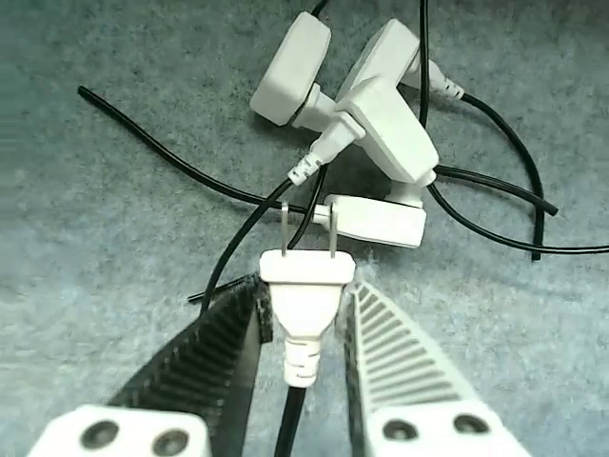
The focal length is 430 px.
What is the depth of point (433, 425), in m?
0.073
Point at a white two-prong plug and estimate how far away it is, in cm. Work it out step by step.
Pixel: (305, 280)
Edge pixels: (262, 280), (338, 308)
Span in the image = sqrt((338 - 262)^2 + (308 - 280)^2) = 81 px
Actual span ≈ 2.4 cm
Depth = focal length * actual span / span in the image = 430 * 2.4 / 81 = 12.7 cm
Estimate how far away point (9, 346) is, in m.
0.200
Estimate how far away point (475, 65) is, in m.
0.261
